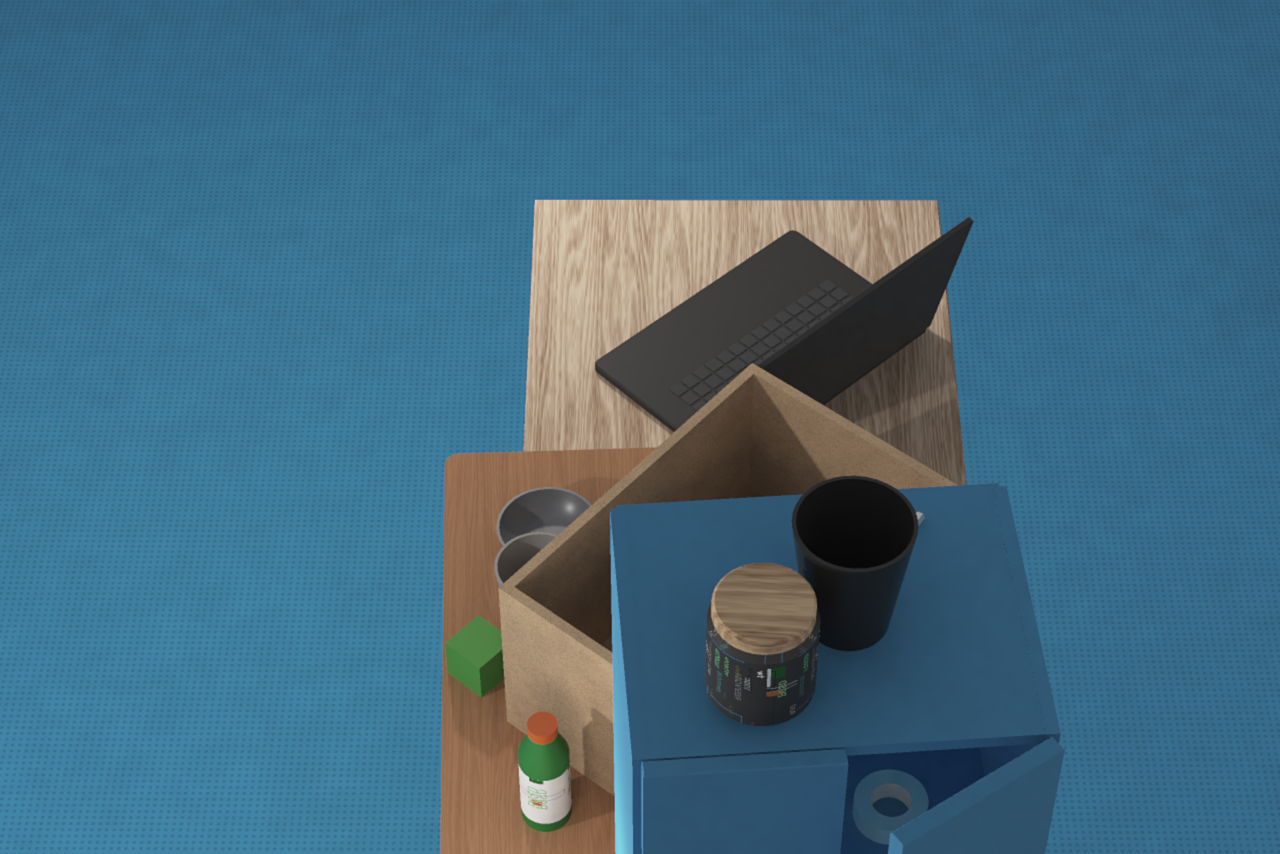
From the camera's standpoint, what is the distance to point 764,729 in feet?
6.369

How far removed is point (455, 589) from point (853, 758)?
2.763 ft

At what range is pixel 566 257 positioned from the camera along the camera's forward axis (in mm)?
3316

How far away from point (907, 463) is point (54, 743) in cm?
163.7

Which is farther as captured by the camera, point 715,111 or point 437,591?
point 715,111

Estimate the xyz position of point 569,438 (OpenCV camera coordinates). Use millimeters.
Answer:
(-80, 13, 3115)

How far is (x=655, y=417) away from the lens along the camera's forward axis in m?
3.132

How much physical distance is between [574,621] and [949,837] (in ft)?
3.172

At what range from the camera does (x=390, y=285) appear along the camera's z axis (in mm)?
4547

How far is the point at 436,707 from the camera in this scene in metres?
3.958

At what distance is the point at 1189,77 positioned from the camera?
16.076 ft

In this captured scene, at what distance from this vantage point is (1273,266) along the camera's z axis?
4571 mm

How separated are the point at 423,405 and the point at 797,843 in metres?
2.440

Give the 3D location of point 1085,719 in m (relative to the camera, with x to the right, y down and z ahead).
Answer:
(0.643, 0.422, 3.940)

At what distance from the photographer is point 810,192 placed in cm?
469.8

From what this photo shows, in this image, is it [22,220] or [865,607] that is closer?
[865,607]

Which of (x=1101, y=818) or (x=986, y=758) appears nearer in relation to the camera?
(x=986, y=758)
